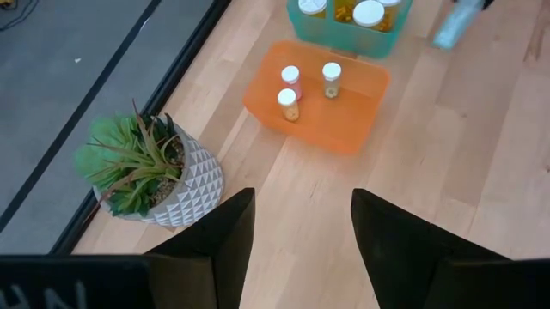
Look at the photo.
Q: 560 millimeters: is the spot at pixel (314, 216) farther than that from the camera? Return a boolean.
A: False
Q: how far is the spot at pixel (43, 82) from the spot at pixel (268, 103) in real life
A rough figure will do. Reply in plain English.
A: Looks like 2066 millimeters.
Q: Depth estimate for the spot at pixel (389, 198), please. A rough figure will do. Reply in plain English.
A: Around 394 millimeters.
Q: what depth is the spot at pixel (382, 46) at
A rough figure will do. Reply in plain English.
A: It's about 432 millimeters away.
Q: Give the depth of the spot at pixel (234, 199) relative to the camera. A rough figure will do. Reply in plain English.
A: It's roughly 96 millimeters from the lens.
